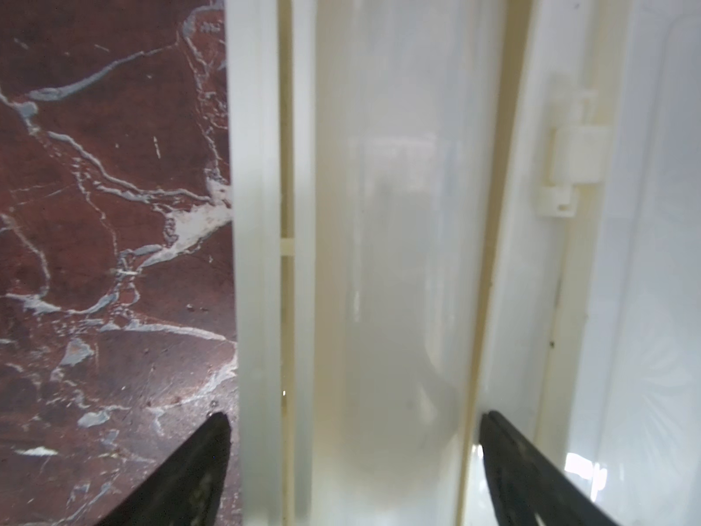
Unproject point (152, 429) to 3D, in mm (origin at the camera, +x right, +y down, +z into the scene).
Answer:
(-98, 77, 148)

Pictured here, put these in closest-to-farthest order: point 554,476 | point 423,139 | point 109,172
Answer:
point 554,476 → point 423,139 → point 109,172

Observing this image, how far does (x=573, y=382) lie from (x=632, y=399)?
0.022m

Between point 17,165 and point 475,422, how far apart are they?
7.68 inches

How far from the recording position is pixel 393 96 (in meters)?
0.080

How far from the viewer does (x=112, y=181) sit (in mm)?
128

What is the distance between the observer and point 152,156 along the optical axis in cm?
12.9

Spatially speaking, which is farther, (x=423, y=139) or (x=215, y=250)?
(x=215, y=250)

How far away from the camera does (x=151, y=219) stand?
133mm

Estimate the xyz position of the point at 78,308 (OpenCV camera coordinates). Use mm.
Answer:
(-122, 19, 134)

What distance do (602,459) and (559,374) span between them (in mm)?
32

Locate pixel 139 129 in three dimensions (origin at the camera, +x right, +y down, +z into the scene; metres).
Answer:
(-0.090, -0.053, 0.126)

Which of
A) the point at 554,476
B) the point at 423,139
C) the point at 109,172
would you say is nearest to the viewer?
the point at 554,476

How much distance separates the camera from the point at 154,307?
0.456 feet

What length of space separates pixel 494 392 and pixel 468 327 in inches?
0.78

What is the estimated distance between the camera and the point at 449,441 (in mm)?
97

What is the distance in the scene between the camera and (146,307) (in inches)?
5.45

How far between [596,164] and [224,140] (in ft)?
0.447

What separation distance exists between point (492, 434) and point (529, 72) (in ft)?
0.298

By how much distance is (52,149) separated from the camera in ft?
0.401

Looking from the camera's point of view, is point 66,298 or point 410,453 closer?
point 410,453

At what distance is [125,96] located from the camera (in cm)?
12.3
